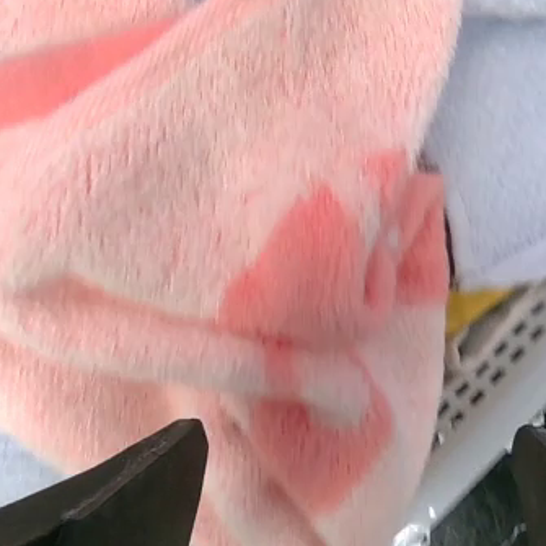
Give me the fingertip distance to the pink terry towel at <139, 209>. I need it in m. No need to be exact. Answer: The fingertips are 0.07 m from the pink terry towel at <139, 209>.
